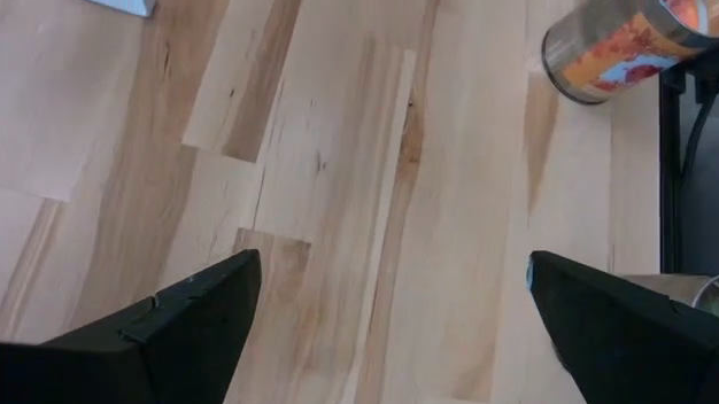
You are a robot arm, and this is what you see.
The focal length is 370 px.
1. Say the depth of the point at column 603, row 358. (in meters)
0.076 m.
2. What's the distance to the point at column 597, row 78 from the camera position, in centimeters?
27.6 cm.
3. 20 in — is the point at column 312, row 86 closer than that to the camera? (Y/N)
Y.
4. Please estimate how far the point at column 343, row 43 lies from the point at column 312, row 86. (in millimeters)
42 mm.
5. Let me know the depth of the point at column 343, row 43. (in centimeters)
26.3 cm.
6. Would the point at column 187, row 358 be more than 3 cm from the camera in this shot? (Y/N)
Y.
